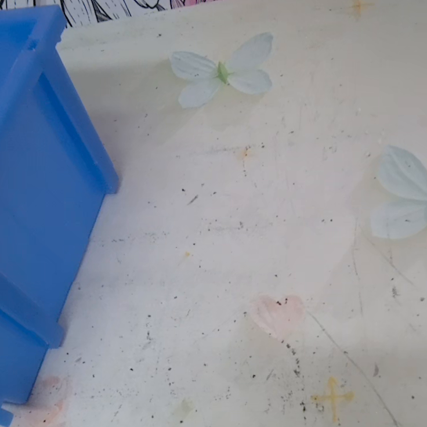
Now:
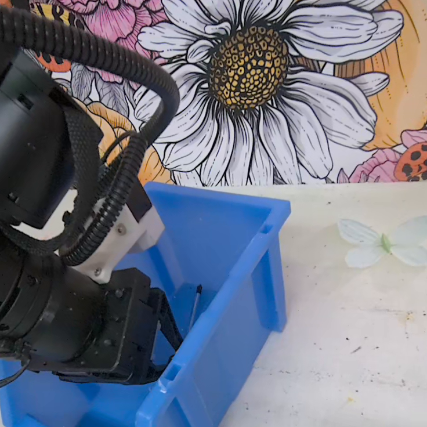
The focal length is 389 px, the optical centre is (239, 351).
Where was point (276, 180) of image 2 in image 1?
[99, 17]
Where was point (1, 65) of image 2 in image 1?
moved
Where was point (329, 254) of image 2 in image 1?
[162, 98]
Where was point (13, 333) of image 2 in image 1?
moved
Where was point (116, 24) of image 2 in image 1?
out of view
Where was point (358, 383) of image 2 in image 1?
[195, 236]
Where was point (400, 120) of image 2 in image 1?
out of view
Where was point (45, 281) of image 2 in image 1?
moved
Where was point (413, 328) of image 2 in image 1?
[251, 165]
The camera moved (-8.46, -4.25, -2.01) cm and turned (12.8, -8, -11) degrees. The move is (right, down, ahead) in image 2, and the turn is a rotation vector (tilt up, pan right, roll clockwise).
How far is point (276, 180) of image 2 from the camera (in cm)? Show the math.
In image 1: (99, 17)
Lens distortion: small, but non-square pixels can throw off triangulation
Estimated depth ~ 56.5 cm
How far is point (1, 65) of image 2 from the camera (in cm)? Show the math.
In image 1: it moved, so can't triangulate
Estimated depth ~ 15.6 cm
